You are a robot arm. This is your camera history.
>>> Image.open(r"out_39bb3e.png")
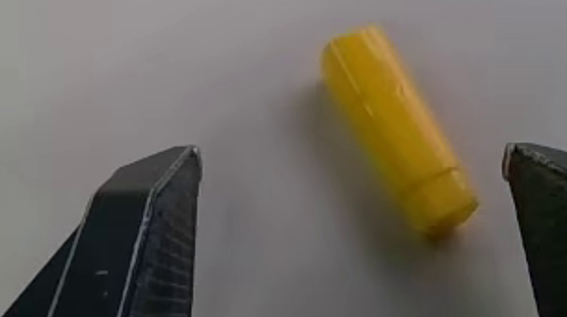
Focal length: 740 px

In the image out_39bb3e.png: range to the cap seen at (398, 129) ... 11.3 cm
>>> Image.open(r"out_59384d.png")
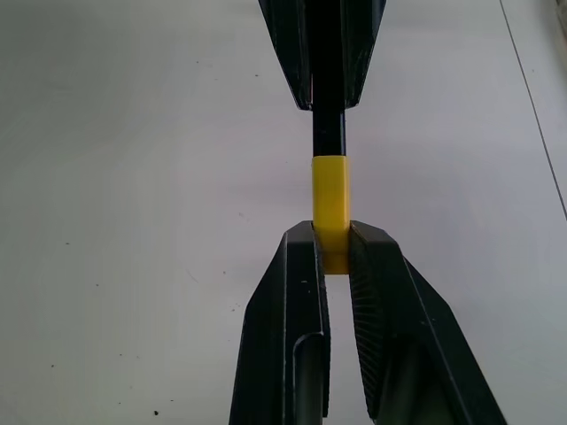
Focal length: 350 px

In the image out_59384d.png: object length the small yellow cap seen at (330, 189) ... 3.1 cm
